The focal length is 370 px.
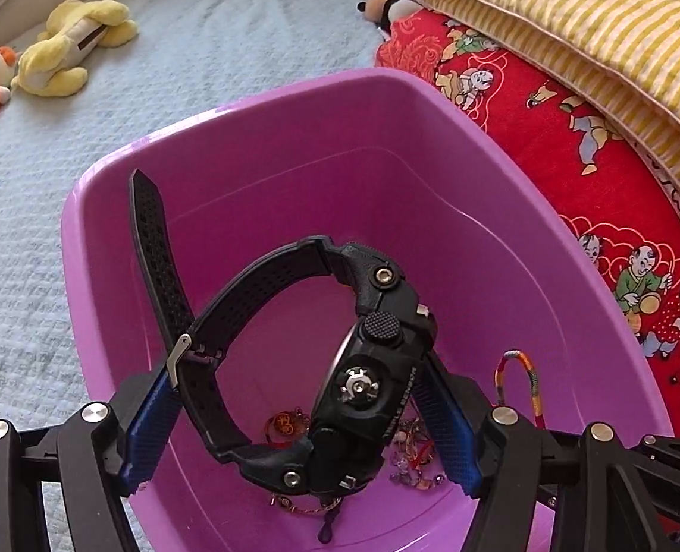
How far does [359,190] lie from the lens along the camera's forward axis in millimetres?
314

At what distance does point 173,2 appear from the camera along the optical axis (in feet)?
1.842

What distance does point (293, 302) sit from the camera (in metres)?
0.343

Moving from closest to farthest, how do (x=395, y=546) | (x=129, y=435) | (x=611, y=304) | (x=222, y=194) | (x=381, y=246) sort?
1. (x=129, y=435)
2. (x=611, y=304)
3. (x=222, y=194)
4. (x=395, y=546)
5. (x=381, y=246)

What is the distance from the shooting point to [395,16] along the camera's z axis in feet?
1.660

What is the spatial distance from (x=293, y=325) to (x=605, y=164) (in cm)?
29.6

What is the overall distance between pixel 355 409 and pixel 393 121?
0.753 feet

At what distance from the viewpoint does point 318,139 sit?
245 mm

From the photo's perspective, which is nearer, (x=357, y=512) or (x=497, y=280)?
(x=497, y=280)

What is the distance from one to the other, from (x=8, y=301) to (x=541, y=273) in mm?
520

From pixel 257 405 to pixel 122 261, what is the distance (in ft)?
0.562

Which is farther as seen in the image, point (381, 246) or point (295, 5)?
point (295, 5)

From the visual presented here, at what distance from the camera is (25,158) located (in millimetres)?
369

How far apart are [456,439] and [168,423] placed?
7.6cm

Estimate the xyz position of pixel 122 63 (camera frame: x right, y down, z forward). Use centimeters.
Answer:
(-36.8, -36.3, 46.5)

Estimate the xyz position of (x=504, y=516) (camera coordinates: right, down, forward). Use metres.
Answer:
(0.031, 0.043, 0.050)

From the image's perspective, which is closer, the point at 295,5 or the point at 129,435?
the point at 129,435

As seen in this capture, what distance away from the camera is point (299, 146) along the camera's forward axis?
242 mm

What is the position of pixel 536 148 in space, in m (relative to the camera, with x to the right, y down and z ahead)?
(0.152, -0.092, 0.236)

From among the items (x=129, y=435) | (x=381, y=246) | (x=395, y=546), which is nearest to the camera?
(x=129, y=435)

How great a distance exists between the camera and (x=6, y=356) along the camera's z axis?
0.268 m

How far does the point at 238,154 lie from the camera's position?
0.219 m

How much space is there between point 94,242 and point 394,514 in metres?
0.312
